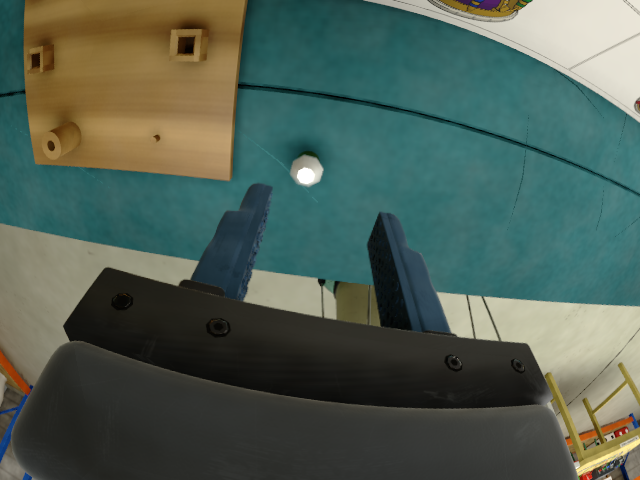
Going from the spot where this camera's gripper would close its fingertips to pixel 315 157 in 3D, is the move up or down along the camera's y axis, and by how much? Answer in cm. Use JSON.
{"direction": "up", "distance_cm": 4.5}

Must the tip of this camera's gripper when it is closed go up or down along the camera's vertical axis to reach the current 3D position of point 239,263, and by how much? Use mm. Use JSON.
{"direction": "down", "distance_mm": 18}

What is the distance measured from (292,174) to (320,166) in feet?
0.065

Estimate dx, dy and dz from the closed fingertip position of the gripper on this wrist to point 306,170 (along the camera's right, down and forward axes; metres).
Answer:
(-0.010, -0.035, 0.058)

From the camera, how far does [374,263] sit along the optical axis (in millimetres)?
140

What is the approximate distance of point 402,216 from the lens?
10.18 inches

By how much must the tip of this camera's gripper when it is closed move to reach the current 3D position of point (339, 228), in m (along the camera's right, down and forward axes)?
(0.015, 0.002, 0.114)

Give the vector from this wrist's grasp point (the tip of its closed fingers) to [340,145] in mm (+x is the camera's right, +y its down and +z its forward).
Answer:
(14, -57, 75)

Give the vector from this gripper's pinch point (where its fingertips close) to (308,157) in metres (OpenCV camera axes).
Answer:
(-0.009, -0.044, 0.060)

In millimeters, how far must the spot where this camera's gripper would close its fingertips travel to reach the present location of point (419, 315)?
74

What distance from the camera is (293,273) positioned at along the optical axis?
0.293 m

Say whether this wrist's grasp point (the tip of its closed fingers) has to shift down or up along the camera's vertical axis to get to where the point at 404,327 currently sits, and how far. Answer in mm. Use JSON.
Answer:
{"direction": "down", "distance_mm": 38}

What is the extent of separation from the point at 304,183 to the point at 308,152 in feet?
0.090

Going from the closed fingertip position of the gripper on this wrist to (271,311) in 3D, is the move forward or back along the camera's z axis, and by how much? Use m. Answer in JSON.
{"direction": "back", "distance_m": 0.087}

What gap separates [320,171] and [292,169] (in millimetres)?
19

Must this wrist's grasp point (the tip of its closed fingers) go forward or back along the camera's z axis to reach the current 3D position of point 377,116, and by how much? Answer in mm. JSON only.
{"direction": "forward", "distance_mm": 62}

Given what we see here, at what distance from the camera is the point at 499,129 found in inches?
8.42

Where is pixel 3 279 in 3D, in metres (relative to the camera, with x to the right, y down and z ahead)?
(-2.222, 0.277, 1.482)

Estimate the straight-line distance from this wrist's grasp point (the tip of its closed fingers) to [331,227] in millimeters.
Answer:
114

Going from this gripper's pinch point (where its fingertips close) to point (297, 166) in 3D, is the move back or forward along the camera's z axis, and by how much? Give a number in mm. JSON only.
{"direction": "forward", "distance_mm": 60}
